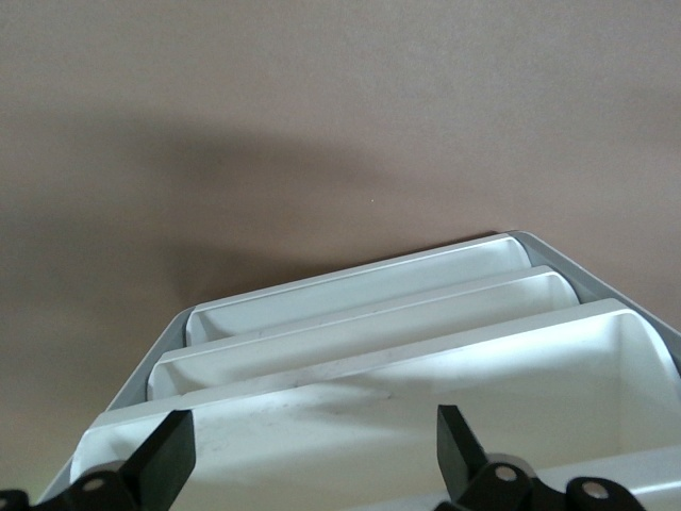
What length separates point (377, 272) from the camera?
0.310 m

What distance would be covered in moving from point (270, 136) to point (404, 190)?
103 mm

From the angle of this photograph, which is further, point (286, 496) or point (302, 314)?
point (302, 314)

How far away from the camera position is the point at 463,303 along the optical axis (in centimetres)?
24.2

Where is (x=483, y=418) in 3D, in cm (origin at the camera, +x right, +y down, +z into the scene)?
(6.5, 7.4, 19.0)

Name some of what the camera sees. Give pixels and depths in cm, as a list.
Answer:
- top drawer (425, 393): 18.3 cm

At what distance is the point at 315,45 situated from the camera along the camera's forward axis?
265 millimetres

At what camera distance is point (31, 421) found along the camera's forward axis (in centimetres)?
37.1

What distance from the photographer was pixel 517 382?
18.3 cm

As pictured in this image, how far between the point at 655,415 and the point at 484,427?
0.069 m

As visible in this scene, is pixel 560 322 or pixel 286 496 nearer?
pixel 560 322

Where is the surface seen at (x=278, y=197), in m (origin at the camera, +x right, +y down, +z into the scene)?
(-0.048, -0.046, 0.302)

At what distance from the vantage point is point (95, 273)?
0.319m

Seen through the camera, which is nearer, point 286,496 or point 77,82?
point 286,496

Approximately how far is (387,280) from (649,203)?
210 millimetres

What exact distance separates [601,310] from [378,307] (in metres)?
0.116

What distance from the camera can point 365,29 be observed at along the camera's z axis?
262 mm

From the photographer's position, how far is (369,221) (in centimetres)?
31.2
